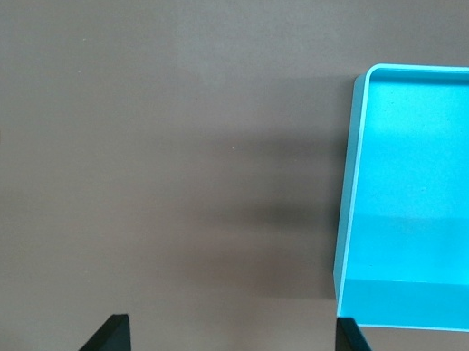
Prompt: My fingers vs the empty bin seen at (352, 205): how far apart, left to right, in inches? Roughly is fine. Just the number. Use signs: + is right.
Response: 5

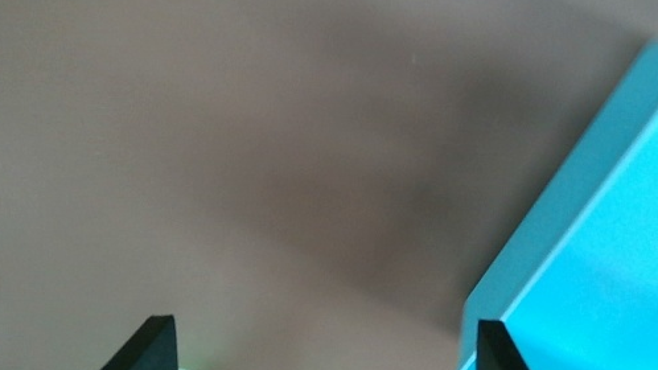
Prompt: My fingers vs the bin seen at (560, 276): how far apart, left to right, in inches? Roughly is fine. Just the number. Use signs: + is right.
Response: 8

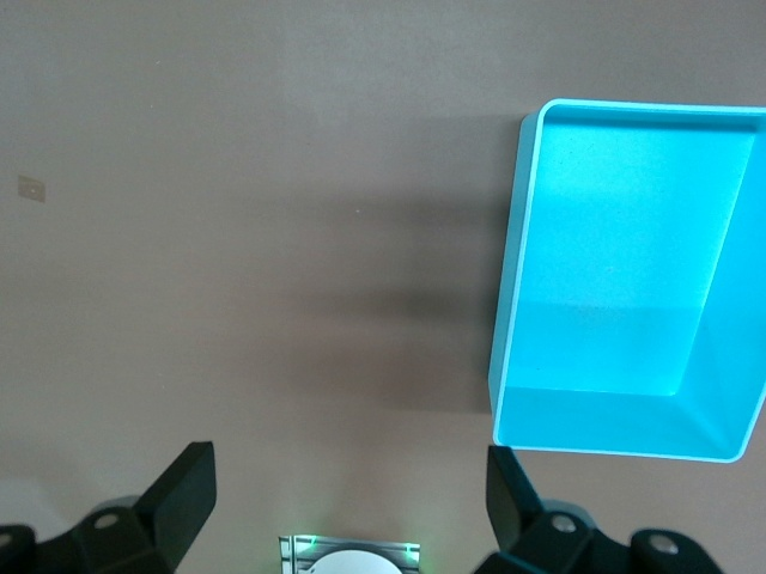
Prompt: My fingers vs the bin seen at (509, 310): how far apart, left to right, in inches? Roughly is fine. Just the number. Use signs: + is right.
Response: 5

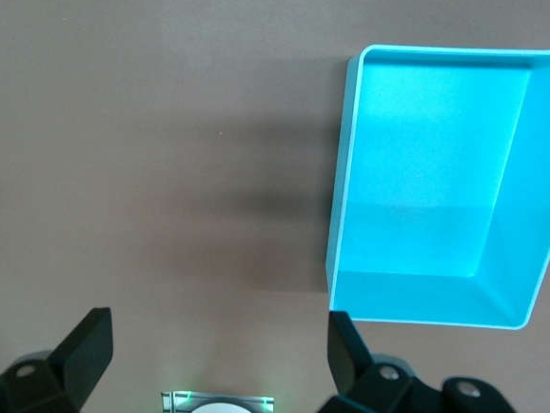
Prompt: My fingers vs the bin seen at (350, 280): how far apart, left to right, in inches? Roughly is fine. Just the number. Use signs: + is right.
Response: 6

